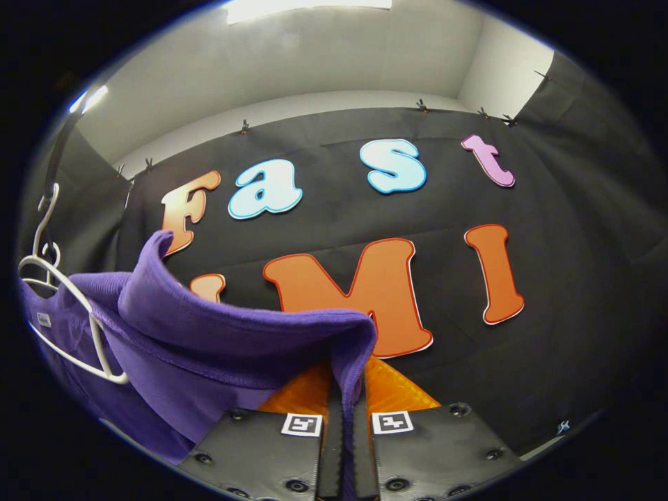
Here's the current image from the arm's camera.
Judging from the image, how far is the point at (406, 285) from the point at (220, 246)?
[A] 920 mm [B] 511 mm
[B] 511 mm
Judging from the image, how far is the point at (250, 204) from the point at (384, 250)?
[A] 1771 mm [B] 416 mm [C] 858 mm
[B] 416 mm
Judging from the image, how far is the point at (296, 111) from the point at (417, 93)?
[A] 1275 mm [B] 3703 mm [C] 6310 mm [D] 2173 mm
[A] 1275 mm
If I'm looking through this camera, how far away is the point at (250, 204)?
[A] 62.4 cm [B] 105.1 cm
[A] 62.4 cm
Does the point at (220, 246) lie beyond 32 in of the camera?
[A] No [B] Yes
[A] No
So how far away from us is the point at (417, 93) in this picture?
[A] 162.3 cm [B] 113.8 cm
[A] 162.3 cm
